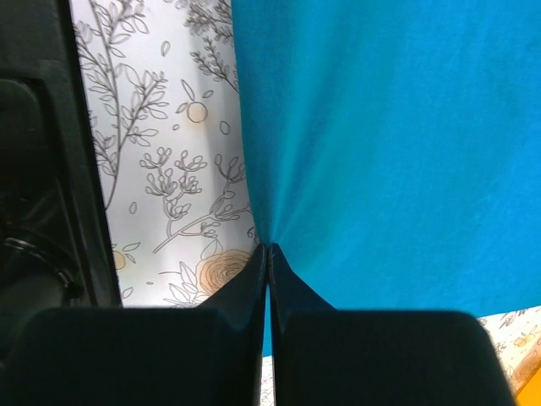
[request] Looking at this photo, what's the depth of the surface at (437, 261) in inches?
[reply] 8.0 inches
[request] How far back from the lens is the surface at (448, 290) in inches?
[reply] 8.6 inches
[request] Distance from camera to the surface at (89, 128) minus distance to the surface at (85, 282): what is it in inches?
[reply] -1.5 inches
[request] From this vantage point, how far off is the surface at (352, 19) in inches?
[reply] 5.2 inches
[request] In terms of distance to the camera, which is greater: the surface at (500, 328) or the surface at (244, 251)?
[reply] the surface at (500, 328)
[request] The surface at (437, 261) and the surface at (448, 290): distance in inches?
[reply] 1.2 inches
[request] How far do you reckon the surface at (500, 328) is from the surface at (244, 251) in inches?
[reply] 8.8 inches
